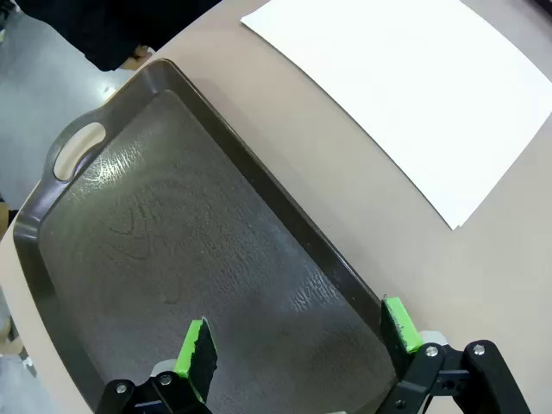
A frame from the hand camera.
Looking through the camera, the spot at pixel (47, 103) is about 150.3 cm away.
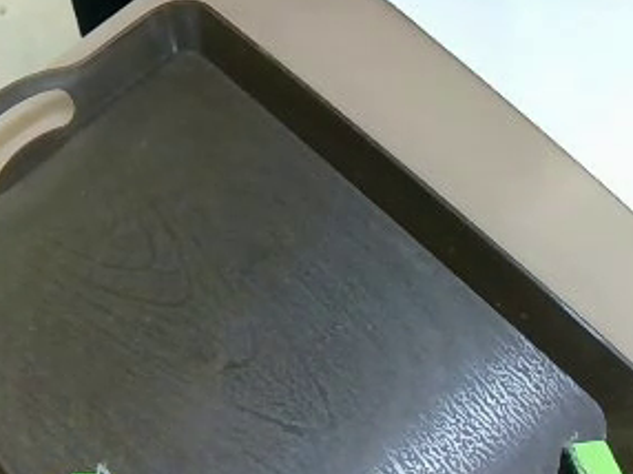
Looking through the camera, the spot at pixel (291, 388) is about 38.8 cm away.
